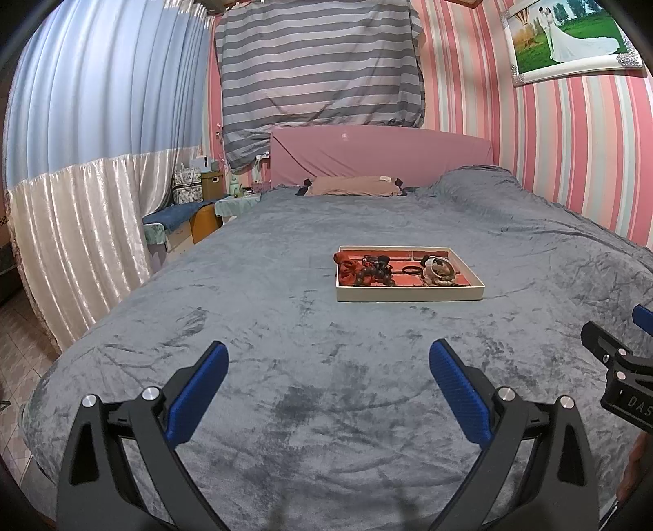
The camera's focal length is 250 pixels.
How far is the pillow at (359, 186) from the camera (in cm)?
191.1
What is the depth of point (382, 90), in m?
1.667
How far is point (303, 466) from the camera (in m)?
0.204
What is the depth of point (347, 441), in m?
0.234
